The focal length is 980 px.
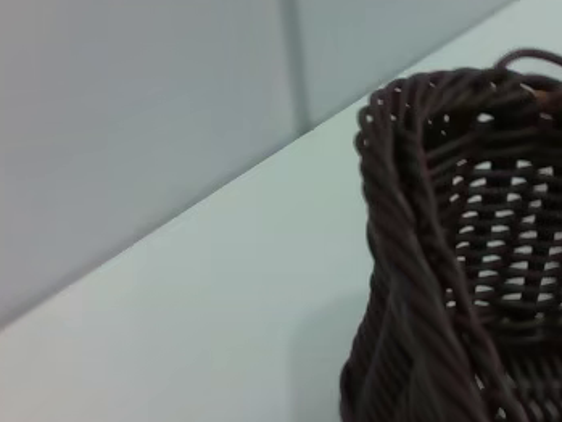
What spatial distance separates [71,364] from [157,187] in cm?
9.3

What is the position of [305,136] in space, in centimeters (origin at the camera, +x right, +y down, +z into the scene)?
(1.3, -4.1, 53.6)

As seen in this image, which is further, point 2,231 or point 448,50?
point 448,50

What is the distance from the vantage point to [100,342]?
45.6cm

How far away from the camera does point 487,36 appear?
0.581 metres

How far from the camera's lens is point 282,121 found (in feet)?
1.686

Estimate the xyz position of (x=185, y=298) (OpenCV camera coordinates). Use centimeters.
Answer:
(-4.5, 4.1, 46.7)

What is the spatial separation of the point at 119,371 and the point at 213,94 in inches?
5.33

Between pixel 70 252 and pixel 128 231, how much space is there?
0.033 metres

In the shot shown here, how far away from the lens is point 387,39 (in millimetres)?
534

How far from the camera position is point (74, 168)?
438 millimetres

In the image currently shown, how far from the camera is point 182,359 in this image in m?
0.443

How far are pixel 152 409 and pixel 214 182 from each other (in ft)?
0.432

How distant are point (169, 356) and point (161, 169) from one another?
0.091 meters

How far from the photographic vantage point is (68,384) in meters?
0.441

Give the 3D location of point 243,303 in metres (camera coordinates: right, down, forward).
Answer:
(-0.017, 0.043, 0.460)

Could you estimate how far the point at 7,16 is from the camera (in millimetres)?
371

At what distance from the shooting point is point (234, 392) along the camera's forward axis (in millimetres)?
427

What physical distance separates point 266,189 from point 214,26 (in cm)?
10.1
